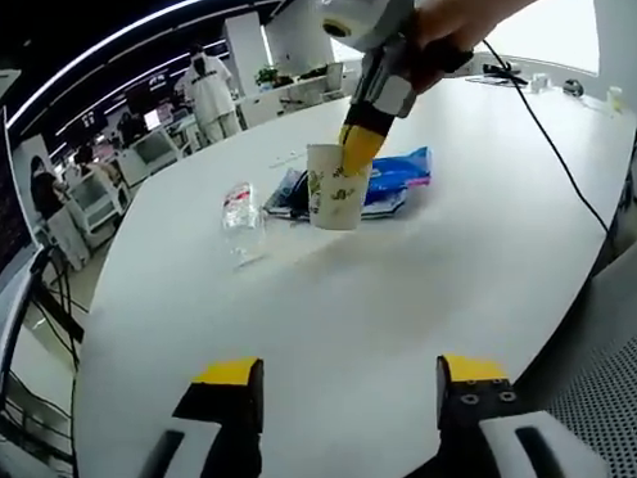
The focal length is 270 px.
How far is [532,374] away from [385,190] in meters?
0.272

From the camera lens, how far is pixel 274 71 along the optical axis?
3.262 meters

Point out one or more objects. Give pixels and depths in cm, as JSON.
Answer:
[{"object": "table", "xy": [355, 307], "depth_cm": 23.7}]

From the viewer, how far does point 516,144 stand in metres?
0.424

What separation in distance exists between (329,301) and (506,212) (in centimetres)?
24.4

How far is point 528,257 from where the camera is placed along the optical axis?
216 mm

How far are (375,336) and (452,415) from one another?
0.476ft

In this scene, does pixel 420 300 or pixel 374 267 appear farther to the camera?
pixel 374 267

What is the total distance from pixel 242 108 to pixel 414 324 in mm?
3278

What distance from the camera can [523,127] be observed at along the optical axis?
0.494 metres

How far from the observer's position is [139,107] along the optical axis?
242.1 centimetres

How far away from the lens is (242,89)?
16.679ft

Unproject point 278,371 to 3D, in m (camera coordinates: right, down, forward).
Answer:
(-0.036, 0.109, 0.204)

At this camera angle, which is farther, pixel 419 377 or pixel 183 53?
pixel 183 53

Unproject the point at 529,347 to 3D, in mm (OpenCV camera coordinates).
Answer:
(162, 86, 151)

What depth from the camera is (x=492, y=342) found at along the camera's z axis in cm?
16.9

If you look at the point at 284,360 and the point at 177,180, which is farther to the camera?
the point at 177,180

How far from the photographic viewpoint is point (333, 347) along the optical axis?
0.691 feet
